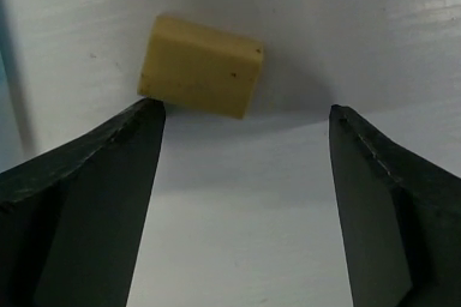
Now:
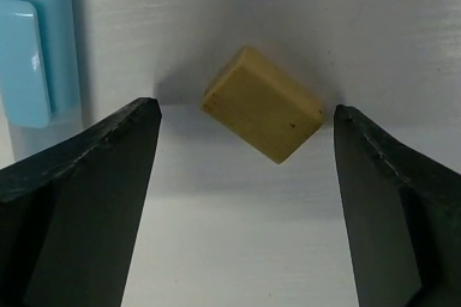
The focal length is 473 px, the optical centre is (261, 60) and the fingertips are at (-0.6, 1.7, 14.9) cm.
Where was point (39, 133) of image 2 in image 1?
out of view
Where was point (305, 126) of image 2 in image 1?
[246, 70]
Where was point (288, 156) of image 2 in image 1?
[243, 114]
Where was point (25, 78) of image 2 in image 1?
out of view
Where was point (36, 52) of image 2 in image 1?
out of view
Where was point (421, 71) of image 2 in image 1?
[367, 25]
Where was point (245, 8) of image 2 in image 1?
out of view
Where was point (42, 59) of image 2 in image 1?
out of view
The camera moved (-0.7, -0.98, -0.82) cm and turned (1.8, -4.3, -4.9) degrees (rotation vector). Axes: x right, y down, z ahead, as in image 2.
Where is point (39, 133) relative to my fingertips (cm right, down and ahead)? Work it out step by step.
Same point in image 1: out of view, so can't triangulate
Depth by eye ≈ 14.8 cm
Right of the camera = (x - centre x) × depth / focal length = (39 - 261) × 14.8 / 473 = -6.9 cm
Down from the camera = (y - centre y) × depth / focal length = (133 - 60) × 14.8 / 473 = 2.3 cm
From the fingertips = (right, down, depth) - fingertips = (-6.9, 2.3, 14.8) - (-0.6, 1.7, 14.9) = (-6.3, 0.6, -0.1) cm
Between the fingers? no
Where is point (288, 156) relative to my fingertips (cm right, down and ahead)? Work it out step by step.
Same point in image 1: (243, 114)
Lens distortion: small
With the camera's turn undone = (243, 114) rotated by (-1.8, 4.3, 4.9) degrees = (273, 129)
Parallax in y = 129 - 156 = -27 px
Pixels from centre = 129 - 60 = 69 px
Depth = (focal length × move down - pixels from centre × move ahead) / parallax = (473 × (-0.98) - 69 × (-0.82)) / (-27) = (-463.54 - (-56.58)) / (-27) = -406.96 / (-27) = 15.1 cm
Right of the camera = (x - centre x) × depth / focal length = (288 - 261) × 15.1 / 473 = 0.9 cm
Down from the camera = (y - centre y) × depth / focal length = (156 - 60) × 15.1 / 473 = 3.1 cm
From the fingertips = (right, down, depth) - fingertips = (0.9, 3.1, 15.1) - (-0.6, 1.7, 14.9) = (1.5, 1.4, 0.2) cm
Between the fingers? maybe
